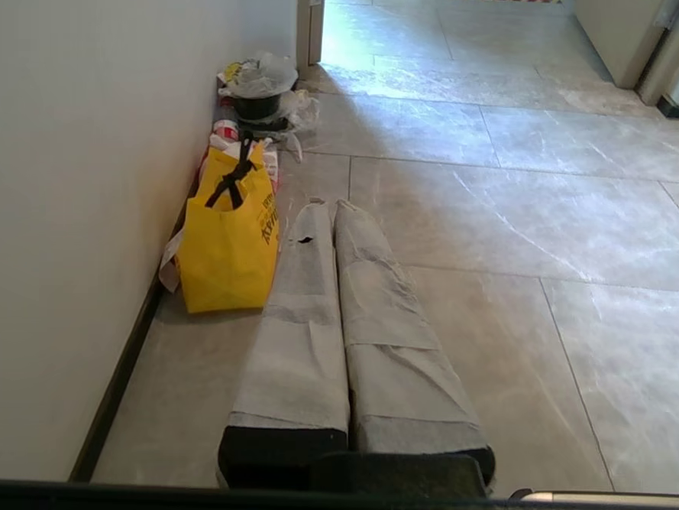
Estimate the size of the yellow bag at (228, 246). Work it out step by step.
True size ≈ 29.9 cm
Edges: (221, 151), (233, 308)
Size in the image = √((233 - 221)² + (308 - 151)²) = 157 px
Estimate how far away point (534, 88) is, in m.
1.715
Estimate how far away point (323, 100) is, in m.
1.619
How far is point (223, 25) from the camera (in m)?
1.323
